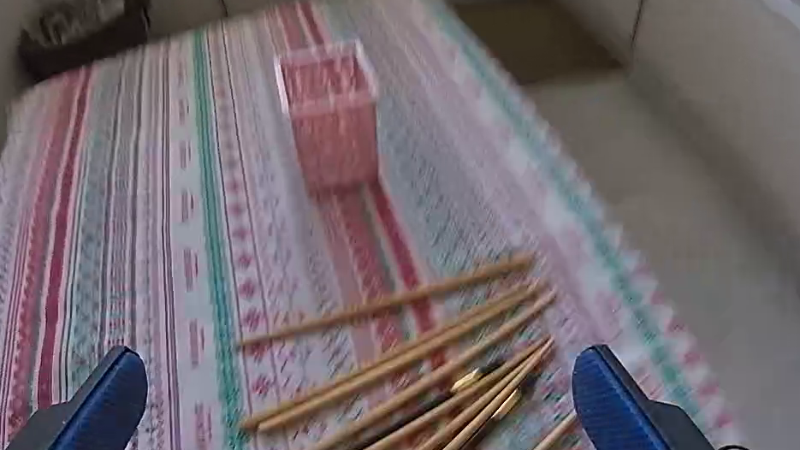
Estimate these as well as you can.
Query: Taking the patterned cloth at x=151, y=216 as the starting point, is the pink lattice holder at x=346, y=81 up or down in the frame?
A: up
B: down
Result: A
Query: Would a person carrying the patterned cloth at x=151, y=216 over to the pink lattice holder at x=346, y=81 have to move it toward the right or the left side of the photo?
A: right
B: left
Result: A
Query: Is the measured width of the pink lattice holder at x=346, y=81 above 28 mm?
A: Yes
B: No
Result: A
